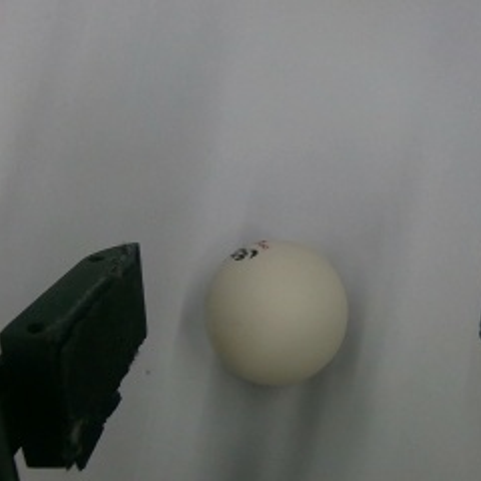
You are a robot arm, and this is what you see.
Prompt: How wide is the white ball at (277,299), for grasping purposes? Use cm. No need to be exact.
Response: About 4 centimetres.

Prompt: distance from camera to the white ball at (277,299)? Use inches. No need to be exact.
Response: Maybe 4 inches.

